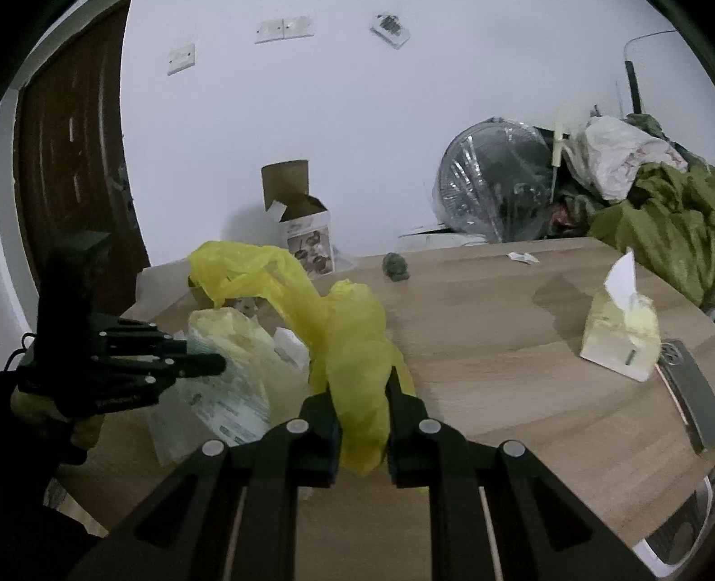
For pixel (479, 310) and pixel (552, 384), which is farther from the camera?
Pixel (479, 310).
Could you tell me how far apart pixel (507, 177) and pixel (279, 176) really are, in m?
Roughly 0.564 m.
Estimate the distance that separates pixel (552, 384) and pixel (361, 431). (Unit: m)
Roughly 0.226 m.
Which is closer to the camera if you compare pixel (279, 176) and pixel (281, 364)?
Pixel (281, 364).
